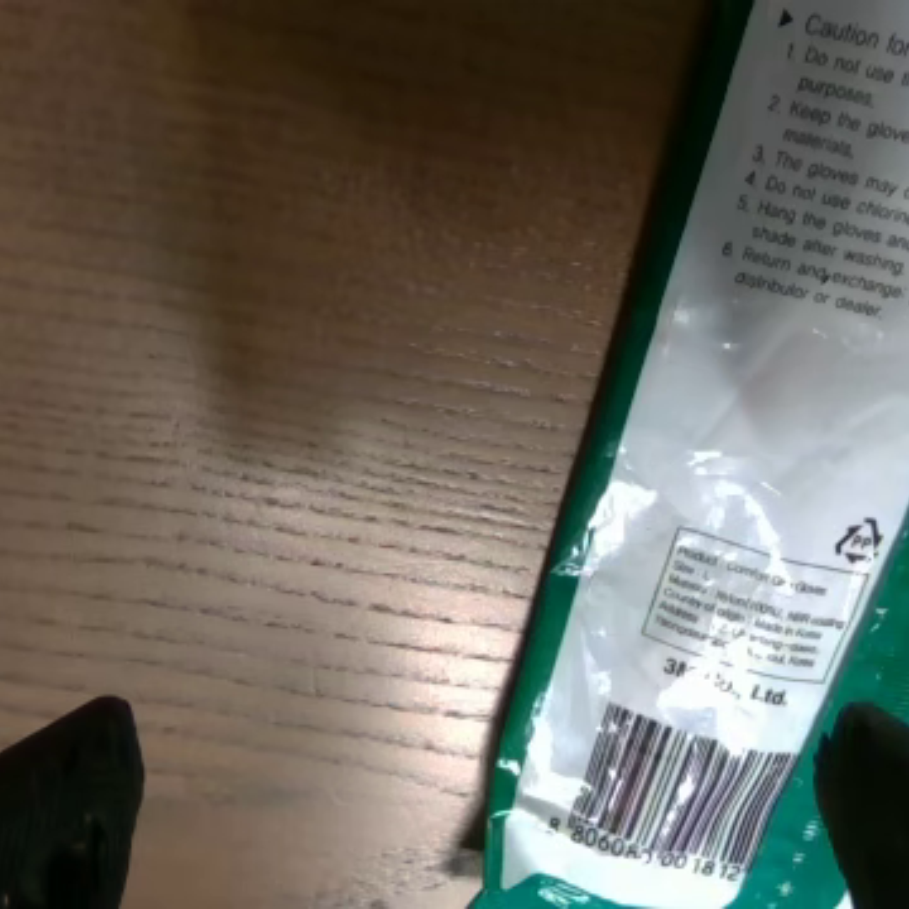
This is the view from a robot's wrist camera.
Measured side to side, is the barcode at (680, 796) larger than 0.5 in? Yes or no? Yes.
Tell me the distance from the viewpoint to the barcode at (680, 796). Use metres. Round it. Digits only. 0.15
